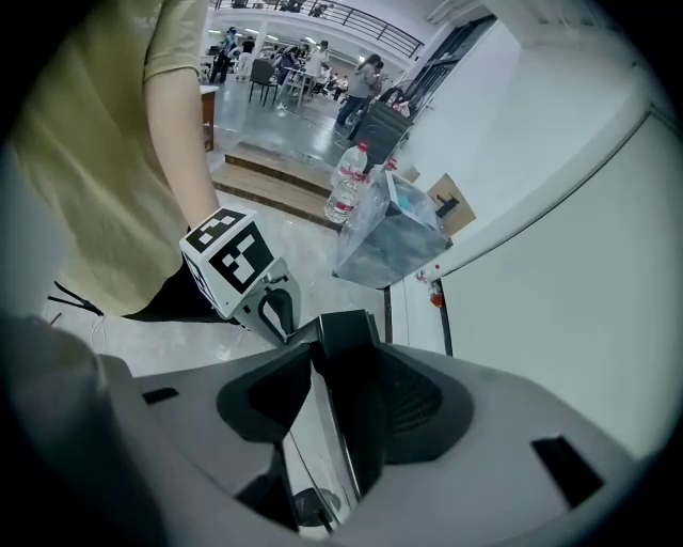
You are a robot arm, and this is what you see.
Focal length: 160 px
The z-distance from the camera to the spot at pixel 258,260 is 15.4 centimeters.
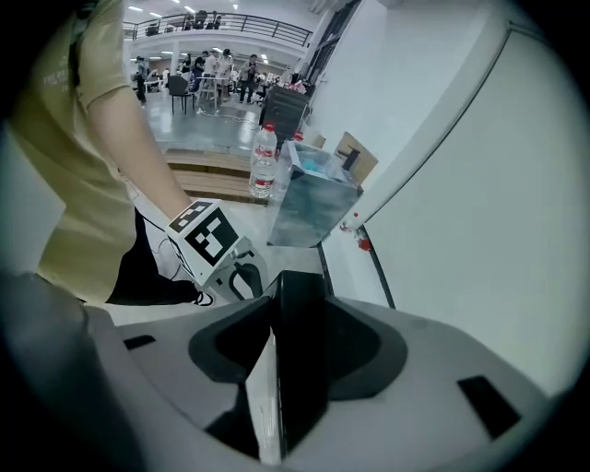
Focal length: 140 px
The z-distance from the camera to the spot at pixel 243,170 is 154.5 centimeters.
